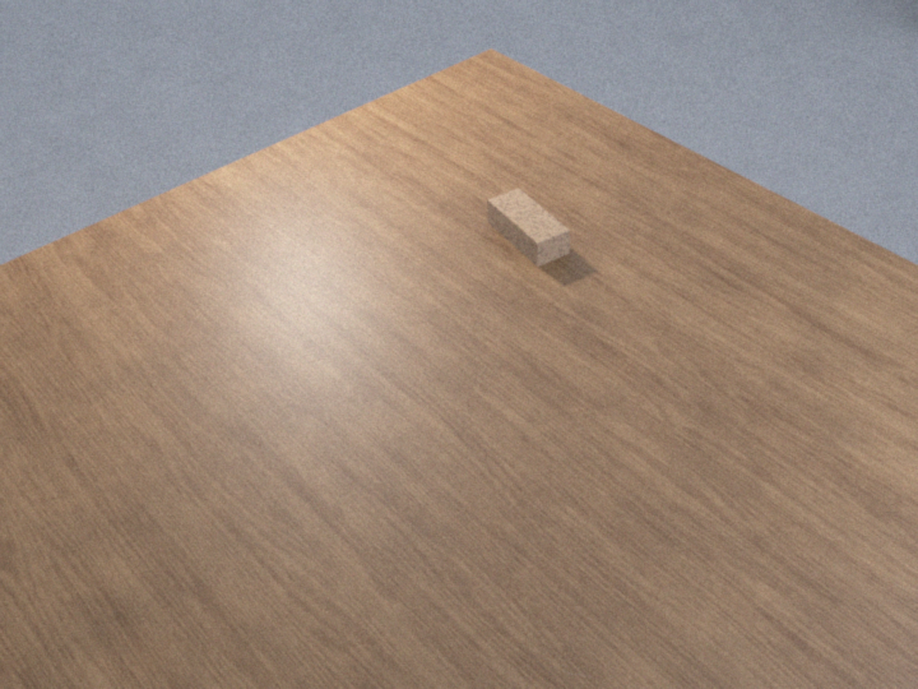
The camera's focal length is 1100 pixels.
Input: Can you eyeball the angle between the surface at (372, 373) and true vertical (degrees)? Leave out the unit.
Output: 90
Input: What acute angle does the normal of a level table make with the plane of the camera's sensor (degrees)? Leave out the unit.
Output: 42
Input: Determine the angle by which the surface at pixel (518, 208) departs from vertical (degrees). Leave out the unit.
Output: 90
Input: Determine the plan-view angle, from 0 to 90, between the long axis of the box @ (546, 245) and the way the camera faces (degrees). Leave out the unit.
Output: 29
